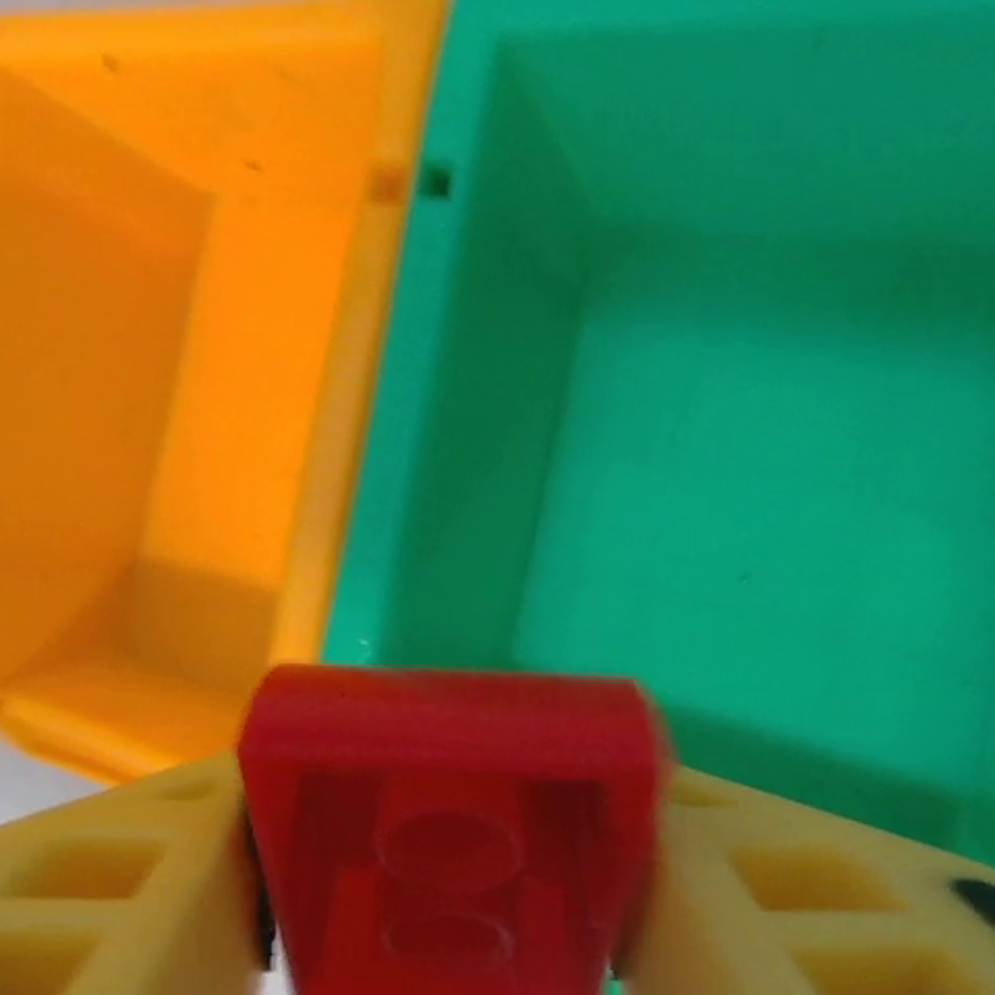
lens-to-red brick seen at (x=446, y=832) distance: 7.2 centimeters
